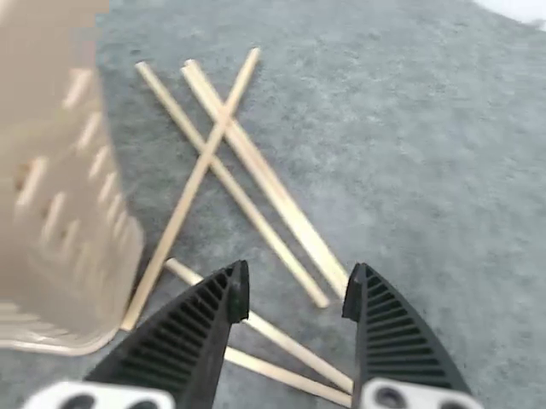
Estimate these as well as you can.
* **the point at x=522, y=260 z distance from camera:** 0.25 metres
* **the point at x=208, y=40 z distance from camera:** 0.29 metres
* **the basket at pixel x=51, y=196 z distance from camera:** 0.10 metres
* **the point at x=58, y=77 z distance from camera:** 0.09 metres
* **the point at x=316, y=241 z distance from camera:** 0.23 metres
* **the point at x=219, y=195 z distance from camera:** 0.23 metres
